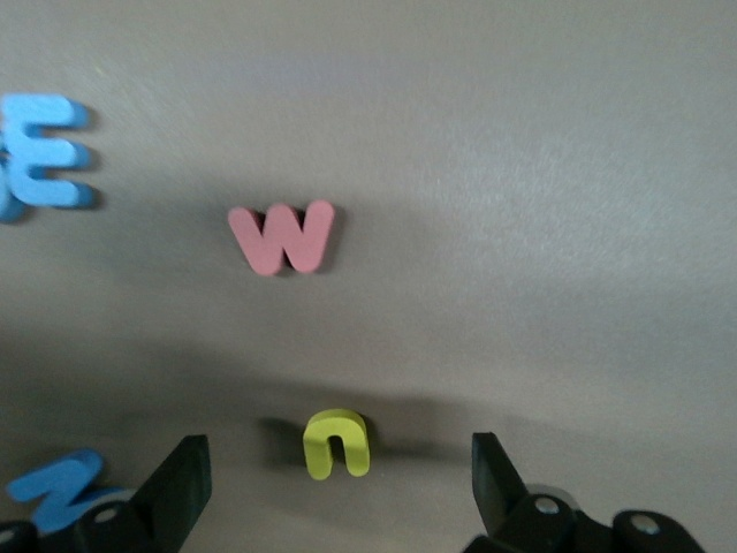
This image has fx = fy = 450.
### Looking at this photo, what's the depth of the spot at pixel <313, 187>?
The depth is 15.9 cm.

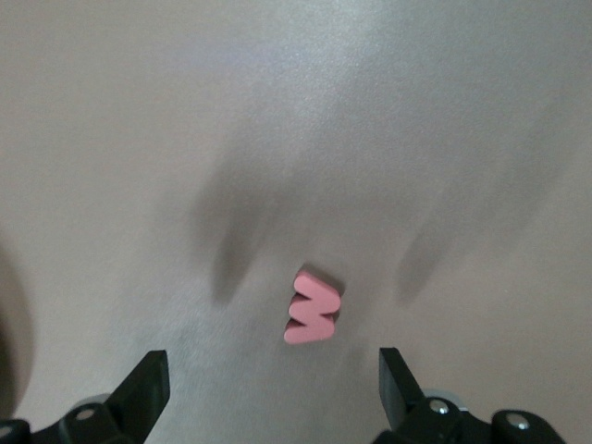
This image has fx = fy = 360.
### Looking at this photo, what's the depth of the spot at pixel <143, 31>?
The depth is 16.1 cm.

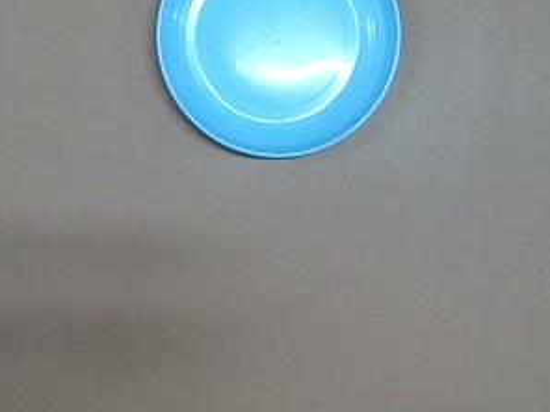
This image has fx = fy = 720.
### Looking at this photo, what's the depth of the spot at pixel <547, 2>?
The depth is 61.7 cm.

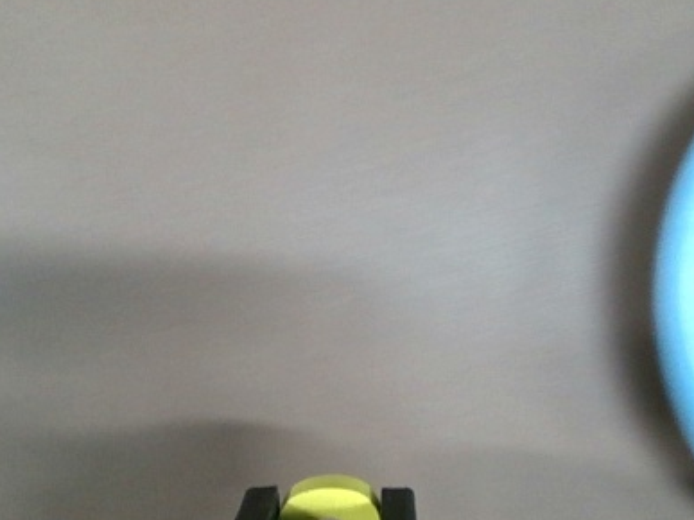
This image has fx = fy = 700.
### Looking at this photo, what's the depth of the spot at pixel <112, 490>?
The depth is 22.9 cm.

